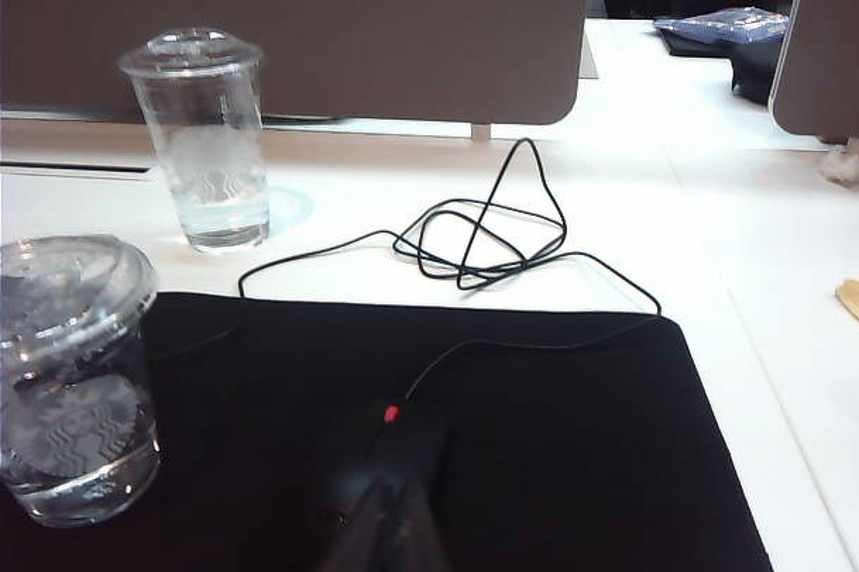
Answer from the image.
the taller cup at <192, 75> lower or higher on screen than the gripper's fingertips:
Higher.
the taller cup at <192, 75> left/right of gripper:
Left.
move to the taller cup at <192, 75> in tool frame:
17.3 cm to the left, 3.8 cm down, 35.4 cm forward.
